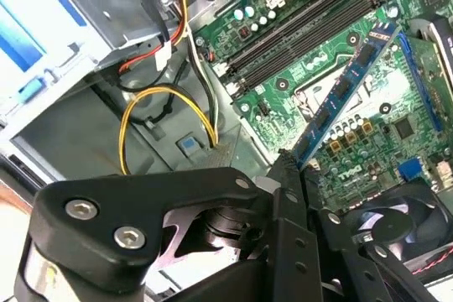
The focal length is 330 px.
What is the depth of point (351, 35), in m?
0.295
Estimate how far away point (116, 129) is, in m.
0.328
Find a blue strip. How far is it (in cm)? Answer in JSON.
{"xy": [77, 20], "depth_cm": 15.9}
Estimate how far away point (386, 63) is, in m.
0.307
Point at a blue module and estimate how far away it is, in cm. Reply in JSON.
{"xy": [382, 33], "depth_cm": 14.6}
